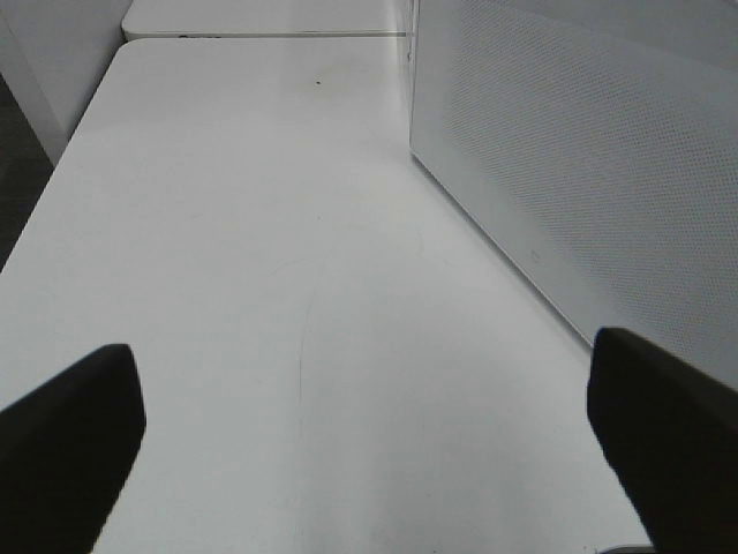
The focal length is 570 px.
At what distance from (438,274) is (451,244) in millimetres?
35

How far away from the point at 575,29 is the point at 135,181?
40.1 cm

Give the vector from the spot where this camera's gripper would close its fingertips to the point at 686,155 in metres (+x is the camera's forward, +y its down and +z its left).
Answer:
(0.154, -0.078, -0.153)

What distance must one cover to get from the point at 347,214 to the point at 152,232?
168 mm

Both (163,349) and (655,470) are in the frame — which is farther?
(163,349)

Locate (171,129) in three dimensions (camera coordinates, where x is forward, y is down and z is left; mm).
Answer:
(586, -125, 200)

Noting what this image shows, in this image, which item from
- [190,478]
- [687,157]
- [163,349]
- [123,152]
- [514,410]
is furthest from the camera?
[123,152]

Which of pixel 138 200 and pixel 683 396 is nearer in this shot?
pixel 683 396

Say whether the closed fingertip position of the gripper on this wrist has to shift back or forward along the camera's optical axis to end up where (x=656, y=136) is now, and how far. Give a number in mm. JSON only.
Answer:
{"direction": "forward", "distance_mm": 165}

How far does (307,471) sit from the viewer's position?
354mm

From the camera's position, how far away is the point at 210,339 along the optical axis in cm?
41.7

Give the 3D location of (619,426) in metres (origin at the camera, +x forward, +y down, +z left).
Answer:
(0.111, 0.034, -0.049)

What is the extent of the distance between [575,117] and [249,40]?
0.488 metres

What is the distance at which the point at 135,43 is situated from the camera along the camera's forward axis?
0.699 metres

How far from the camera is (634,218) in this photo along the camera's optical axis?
1.049 ft

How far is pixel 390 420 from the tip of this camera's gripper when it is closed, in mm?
267

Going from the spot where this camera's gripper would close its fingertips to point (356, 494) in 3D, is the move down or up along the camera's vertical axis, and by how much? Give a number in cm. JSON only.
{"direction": "down", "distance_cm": 11.4}

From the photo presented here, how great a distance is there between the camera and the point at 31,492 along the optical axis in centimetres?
8.5

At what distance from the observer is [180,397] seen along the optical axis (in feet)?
1.272

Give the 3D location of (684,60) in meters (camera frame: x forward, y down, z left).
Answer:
(0.258, -0.086, -0.142)

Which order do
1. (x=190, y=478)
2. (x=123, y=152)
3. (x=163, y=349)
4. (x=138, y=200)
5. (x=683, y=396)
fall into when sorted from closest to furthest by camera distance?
(x=683, y=396), (x=190, y=478), (x=163, y=349), (x=138, y=200), (x=123, y=152)

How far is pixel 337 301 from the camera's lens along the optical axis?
43.9 cm

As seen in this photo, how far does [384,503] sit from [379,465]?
0.023 meters

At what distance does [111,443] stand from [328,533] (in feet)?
0.843

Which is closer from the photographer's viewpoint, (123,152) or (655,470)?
(655,470)

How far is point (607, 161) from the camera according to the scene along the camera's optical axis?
0.322m

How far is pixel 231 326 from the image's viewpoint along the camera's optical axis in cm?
42.6
